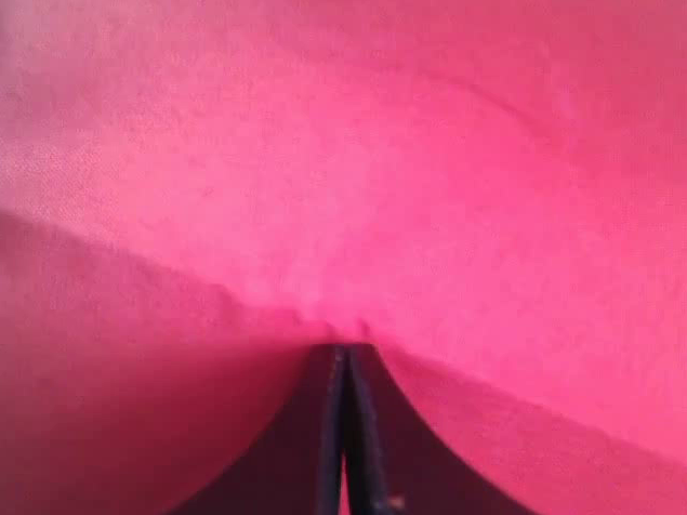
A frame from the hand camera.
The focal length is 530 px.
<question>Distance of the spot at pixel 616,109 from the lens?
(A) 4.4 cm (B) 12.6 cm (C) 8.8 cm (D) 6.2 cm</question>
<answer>(B)</answer>
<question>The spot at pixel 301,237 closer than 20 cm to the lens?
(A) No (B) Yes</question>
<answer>(B)</answer>
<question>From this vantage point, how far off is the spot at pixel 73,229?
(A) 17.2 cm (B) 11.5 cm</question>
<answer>(B)</answer>
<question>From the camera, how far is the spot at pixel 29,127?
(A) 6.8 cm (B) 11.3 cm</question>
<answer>(B)</answer>
